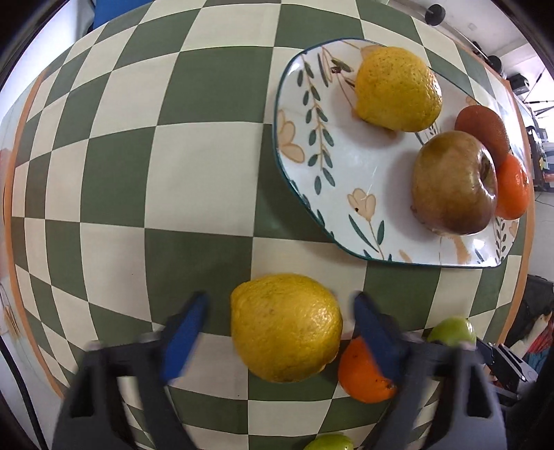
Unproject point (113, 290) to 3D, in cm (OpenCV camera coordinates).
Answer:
(-13.4, 4.5, 12.9)

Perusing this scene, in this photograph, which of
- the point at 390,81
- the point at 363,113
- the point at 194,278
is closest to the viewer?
the point at 390,81

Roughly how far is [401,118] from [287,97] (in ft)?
0.21

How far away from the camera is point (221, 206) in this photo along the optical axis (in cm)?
12.7

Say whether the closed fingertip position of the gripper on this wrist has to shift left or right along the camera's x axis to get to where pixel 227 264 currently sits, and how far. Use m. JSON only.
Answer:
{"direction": "left", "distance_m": 0.033}

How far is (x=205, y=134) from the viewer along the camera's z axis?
12.1 cm

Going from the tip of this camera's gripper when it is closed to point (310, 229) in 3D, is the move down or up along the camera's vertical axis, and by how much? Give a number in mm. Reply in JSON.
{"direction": "up", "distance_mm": 39}

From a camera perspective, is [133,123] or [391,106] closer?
[391,106]

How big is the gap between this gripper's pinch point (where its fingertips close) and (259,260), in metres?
0.02

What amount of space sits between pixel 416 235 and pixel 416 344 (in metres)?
0.08

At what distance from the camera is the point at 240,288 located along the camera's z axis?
10.7cm

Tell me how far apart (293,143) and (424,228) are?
10.7cm

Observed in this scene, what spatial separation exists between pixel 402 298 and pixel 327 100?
0.15m

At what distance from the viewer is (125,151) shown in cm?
11.8

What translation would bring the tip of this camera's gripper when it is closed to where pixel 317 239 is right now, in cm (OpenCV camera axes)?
(2.4, -3.2, 0.2)

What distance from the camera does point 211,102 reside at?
0.389 feet

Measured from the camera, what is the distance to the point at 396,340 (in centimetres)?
6.8

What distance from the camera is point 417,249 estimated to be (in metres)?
0.12

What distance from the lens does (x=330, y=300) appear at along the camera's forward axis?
0.10 m

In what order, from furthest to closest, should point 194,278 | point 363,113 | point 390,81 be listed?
point 194,278 > point 363,113 > point 390,81

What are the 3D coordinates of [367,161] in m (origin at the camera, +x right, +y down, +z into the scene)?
(0.056, -0.047, 0.121)

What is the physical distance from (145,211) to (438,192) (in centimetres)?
17.9

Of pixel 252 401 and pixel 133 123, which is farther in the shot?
pixel 252 401

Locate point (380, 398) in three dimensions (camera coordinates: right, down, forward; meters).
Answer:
(0.071, 0.115, 0.103)

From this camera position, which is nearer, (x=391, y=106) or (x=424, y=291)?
(x=391, y=106)

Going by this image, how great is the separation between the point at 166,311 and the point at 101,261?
7.0 centimetres

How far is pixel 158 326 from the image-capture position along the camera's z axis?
0.13m
